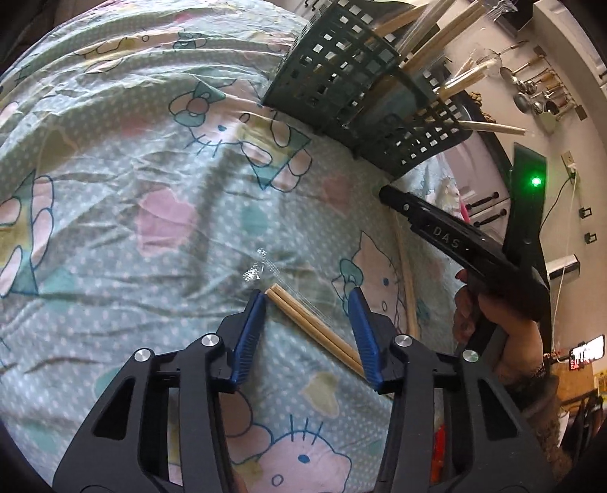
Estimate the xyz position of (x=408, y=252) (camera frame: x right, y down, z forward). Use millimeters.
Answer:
(104, 11, 217)

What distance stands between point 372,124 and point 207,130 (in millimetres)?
144

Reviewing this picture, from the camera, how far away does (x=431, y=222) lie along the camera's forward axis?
0.479 feet

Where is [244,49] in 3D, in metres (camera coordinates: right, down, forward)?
(-0.064, -0.210, 0.185)

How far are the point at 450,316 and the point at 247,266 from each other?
0.256 metres

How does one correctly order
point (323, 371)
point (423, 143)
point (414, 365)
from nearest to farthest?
1. point (414, 365)
2. point (323, 371)
3. point (423, 143)

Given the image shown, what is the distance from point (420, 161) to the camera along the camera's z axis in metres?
0.223

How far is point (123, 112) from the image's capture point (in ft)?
0.310

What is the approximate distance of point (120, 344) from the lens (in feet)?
0.229

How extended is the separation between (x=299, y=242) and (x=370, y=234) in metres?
0.074

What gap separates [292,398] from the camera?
105 mm

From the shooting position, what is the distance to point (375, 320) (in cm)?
9.4

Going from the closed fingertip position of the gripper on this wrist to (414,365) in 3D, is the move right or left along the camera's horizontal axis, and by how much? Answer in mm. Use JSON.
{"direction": "right", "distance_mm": 37}

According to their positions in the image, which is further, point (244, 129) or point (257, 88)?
point (257, 88)

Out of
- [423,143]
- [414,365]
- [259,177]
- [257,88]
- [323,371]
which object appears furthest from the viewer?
[423,143]

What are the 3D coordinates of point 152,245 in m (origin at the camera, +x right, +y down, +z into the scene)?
(-0.070, 0.002, 0.093)

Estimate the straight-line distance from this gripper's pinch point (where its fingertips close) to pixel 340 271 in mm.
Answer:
39

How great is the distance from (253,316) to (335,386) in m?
0.073

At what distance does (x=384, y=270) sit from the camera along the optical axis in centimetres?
18.4

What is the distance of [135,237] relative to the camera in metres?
0.089

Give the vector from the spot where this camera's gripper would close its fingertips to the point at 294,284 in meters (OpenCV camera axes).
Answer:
(-0.004, -0.010, 0.001)

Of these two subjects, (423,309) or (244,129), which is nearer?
(244,129)

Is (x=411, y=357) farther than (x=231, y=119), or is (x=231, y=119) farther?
(x=231, y=119)

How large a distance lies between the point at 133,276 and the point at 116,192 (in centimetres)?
4.4

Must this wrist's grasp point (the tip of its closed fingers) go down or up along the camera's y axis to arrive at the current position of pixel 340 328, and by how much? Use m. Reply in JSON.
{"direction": "down", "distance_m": 0.020}

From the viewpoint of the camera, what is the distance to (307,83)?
0.154 meters

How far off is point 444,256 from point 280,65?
0.979 ft
